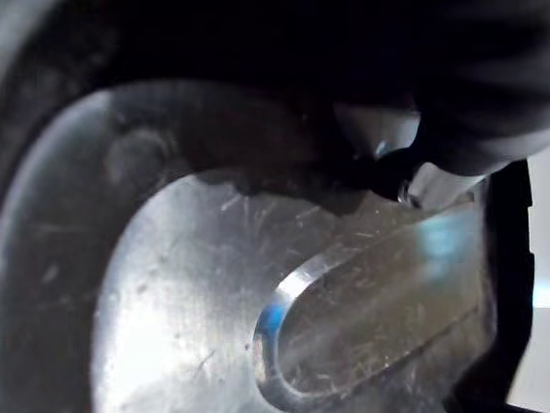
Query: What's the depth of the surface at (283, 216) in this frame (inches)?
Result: ~3.8in
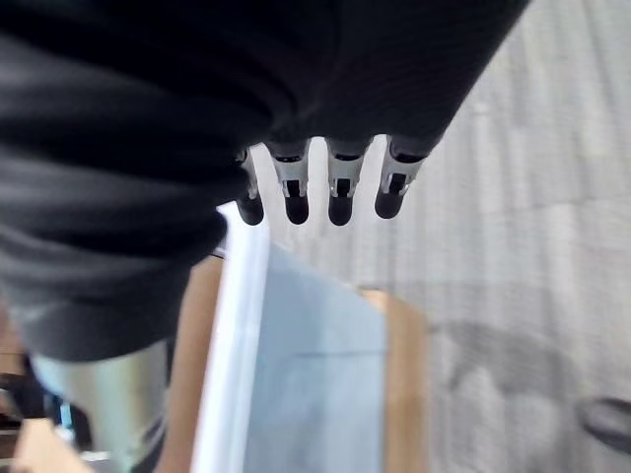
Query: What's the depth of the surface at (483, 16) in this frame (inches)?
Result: ~2.5in
